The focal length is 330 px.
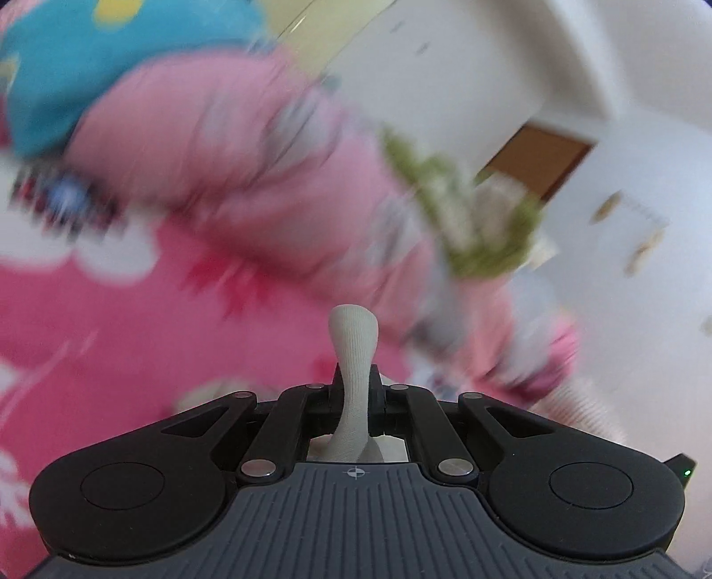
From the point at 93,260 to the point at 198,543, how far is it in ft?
0.87

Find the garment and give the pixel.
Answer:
[209,394]

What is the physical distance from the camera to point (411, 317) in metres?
0.50

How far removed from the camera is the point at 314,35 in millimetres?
1500

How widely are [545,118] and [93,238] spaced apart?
10.500 feet

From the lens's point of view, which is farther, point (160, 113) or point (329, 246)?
point (329, 246)

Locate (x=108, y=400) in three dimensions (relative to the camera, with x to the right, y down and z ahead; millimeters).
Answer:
(-145, 62, 147)

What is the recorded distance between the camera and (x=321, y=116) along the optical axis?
0.35m

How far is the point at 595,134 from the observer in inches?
72.66

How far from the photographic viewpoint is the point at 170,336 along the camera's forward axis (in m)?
0.23

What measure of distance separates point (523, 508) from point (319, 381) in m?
0.30

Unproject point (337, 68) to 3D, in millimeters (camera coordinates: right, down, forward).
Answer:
(-136, -1560, 1943)

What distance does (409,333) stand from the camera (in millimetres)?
531

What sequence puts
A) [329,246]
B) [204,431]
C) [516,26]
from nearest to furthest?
1. [204,431]
2. [329,246]
3. [516,26]

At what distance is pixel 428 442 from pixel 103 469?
0.07 meters

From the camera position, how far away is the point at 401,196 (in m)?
0.46

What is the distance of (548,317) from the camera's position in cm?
66.7

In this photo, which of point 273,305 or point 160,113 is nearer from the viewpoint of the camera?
point 160,113

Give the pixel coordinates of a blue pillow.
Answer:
[89,67]
